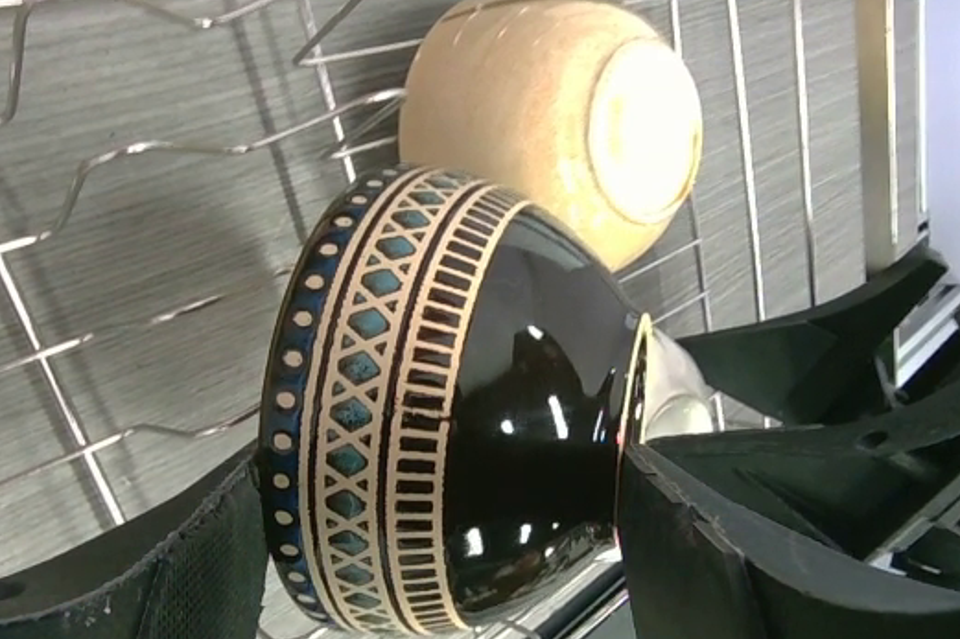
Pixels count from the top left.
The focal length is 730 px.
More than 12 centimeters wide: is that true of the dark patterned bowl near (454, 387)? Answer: nope
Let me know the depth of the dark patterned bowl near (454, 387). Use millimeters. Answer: 120
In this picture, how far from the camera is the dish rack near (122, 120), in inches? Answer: 8.9
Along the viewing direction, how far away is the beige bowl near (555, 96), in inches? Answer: 8.7
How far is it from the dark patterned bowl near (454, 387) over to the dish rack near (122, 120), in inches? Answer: 6.7
